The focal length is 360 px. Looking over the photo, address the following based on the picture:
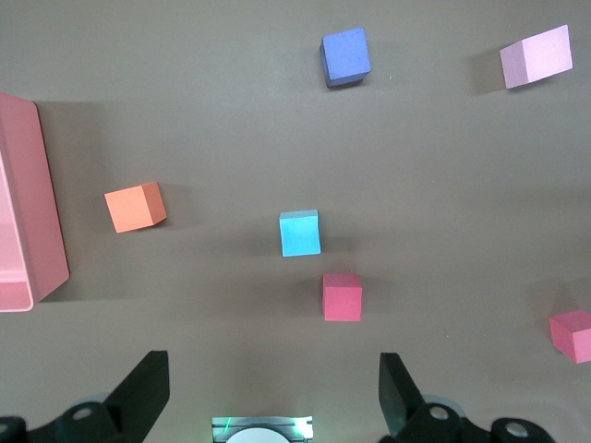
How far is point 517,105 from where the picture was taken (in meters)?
0.563

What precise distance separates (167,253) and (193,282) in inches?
2.68

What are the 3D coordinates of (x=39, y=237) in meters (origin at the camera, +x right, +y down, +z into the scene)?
(-0.401, 0.019, 0.549)

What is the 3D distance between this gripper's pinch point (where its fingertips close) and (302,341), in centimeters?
51.2

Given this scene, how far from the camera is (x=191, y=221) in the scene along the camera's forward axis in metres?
0.605

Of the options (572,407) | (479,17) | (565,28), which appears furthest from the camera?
(572,407)

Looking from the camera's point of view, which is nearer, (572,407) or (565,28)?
(565,28)

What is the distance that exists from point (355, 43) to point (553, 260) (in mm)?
498

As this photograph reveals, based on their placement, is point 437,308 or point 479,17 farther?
point 437,308

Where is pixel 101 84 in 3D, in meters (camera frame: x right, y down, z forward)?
(-0.310, -0.222, 0.557)

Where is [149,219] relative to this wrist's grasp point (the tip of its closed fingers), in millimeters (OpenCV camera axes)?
(-218, -72, 382)

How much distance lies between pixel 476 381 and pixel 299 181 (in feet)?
1.653

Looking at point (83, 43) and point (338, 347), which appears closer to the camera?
point (83, 43)

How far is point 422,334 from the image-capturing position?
65.0 cm

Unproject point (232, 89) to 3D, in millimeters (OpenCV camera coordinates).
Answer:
(-104, -214, 559)

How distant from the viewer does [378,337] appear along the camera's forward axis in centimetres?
65.1

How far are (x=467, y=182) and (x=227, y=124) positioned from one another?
404 mm

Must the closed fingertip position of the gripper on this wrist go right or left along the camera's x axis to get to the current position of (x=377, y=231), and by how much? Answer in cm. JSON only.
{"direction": "right", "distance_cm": 14.4}

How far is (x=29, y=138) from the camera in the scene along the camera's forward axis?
1.767ft

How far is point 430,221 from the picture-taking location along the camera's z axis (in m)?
0.604

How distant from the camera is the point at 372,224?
1.986 feet

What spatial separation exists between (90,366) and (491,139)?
0.817 m

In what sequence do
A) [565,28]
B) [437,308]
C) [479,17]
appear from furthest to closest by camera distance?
[437,308] > [479,17] > [565,28]

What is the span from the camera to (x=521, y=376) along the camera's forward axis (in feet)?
2.195

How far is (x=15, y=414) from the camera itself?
689mm

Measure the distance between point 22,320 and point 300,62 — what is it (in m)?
0.668

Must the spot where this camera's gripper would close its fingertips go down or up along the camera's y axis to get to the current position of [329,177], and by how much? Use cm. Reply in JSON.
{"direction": "up", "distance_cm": 14.1}
